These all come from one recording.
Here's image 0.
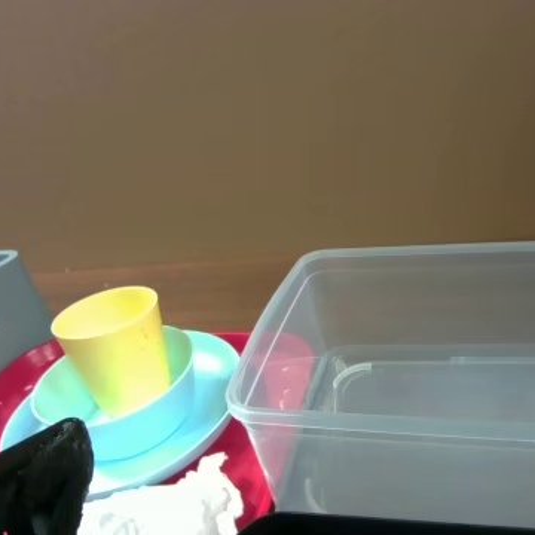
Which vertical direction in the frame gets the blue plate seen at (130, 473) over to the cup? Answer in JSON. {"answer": "up"}
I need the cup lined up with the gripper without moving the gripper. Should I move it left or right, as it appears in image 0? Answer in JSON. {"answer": "right"}
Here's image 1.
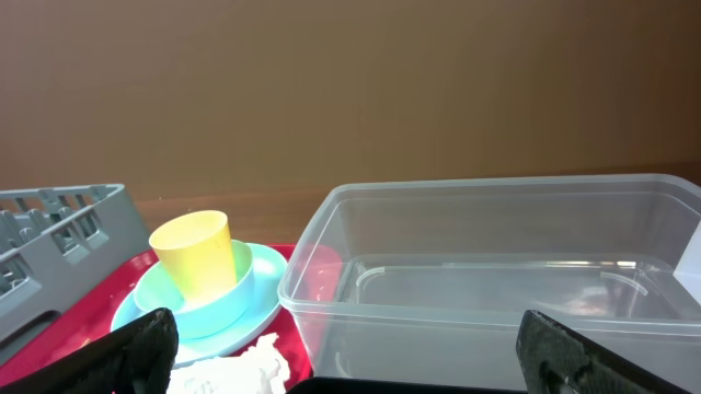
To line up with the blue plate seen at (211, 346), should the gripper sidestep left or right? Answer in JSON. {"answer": "left"}
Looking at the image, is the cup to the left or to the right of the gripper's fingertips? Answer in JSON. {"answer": "left"}
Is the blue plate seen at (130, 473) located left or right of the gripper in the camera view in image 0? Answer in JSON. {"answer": "left"}
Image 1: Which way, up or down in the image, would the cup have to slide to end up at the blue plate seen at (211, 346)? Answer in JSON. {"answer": "down"}
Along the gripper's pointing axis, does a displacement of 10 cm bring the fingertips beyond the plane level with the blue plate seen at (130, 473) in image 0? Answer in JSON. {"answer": false}
